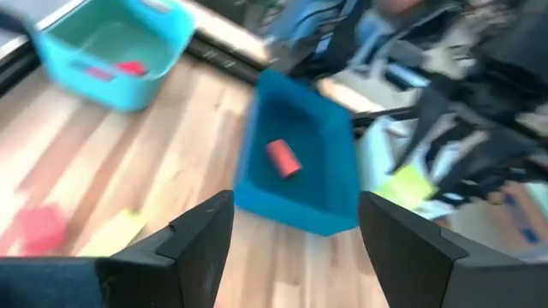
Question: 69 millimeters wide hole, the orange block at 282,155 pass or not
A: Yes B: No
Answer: A: Yes

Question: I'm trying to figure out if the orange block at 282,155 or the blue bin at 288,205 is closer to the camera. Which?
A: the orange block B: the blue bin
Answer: B: the blue bin

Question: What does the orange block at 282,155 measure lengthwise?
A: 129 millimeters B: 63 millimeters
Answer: B: 63 millimeters

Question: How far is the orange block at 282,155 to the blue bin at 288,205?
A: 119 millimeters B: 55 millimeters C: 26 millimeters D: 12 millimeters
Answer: A: 119 millimeters

